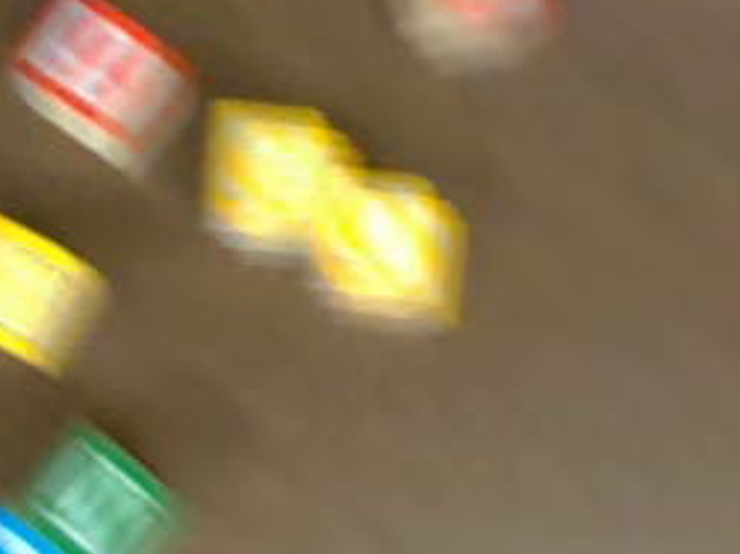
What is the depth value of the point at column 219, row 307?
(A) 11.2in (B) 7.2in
A
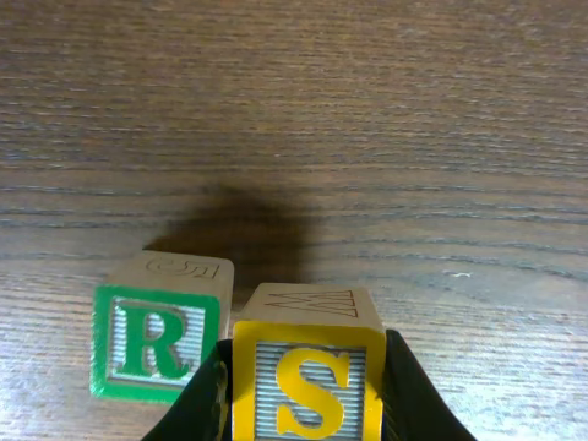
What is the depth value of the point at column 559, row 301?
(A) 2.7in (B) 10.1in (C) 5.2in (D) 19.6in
C
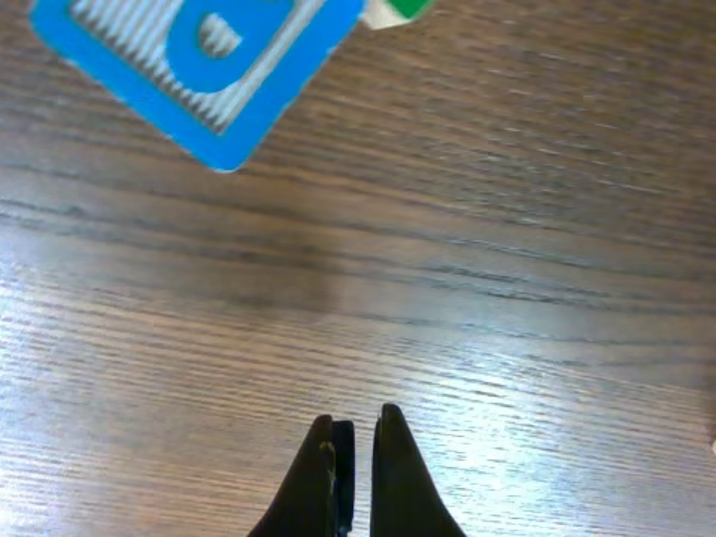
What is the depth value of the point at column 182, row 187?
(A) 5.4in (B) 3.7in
B
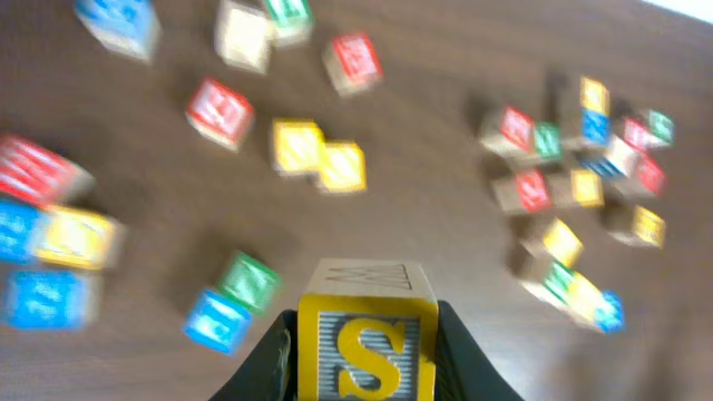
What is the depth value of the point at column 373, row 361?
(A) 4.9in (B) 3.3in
B
